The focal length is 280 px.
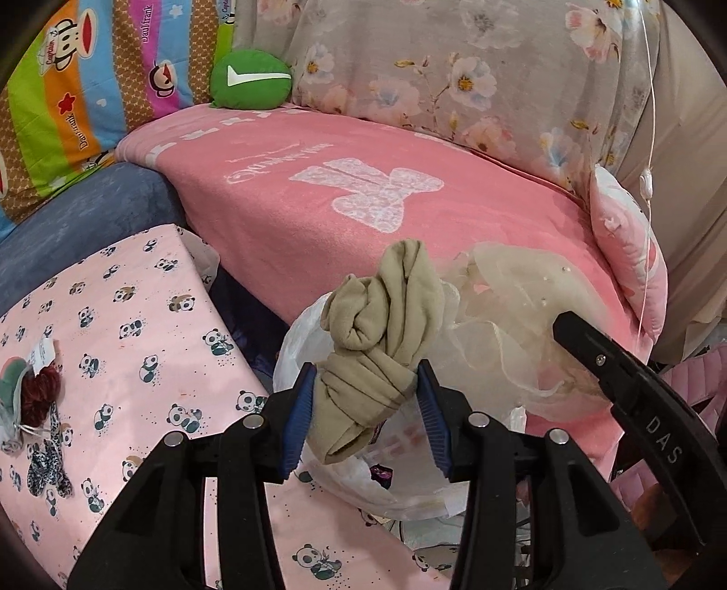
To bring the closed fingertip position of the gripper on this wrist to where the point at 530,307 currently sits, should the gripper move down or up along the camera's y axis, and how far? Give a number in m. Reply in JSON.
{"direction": "up", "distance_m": 0.028}

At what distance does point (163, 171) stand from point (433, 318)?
73.0 centimetres

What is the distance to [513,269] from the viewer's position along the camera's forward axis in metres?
0.145

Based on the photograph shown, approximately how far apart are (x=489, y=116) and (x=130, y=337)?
98.7 cm

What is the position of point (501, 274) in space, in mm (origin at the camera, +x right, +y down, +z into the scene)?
(78, -12, 145)

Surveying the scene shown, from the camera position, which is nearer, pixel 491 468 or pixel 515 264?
pixel 491 468

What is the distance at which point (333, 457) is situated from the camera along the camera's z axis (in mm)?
117

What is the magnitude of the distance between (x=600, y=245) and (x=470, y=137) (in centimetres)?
53.4

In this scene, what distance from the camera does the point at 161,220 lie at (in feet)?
1.879

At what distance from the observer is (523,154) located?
693 millimetres

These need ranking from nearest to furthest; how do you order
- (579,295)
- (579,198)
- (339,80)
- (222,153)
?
(579,295)
(222,153)
(579,198)
(339,80)

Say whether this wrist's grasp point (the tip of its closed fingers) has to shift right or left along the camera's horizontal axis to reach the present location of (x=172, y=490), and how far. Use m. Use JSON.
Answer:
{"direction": "left", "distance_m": 0.047}

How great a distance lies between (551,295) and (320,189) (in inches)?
14.56

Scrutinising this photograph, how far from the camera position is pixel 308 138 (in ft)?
2.063

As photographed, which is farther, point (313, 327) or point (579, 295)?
point (313, 327)

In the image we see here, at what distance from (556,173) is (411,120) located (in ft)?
1.699

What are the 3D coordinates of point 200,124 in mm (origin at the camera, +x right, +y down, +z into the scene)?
(-530, -551, 663)

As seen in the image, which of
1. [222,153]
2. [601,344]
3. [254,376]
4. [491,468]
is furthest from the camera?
[222,153]

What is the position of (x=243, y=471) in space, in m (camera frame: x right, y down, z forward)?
(-0.030, 0.044, 0.054)

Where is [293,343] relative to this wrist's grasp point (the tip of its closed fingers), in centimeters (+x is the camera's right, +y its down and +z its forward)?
(-6.4, 0.9, 11.5)

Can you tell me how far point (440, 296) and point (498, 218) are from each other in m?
0.437

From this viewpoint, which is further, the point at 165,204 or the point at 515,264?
the point at 165,204

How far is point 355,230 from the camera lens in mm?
365

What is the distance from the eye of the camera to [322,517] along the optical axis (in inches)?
6.51

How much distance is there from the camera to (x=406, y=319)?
11.9 centimetres

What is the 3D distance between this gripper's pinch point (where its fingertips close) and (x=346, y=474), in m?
0.112

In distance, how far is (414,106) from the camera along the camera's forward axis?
777 mm
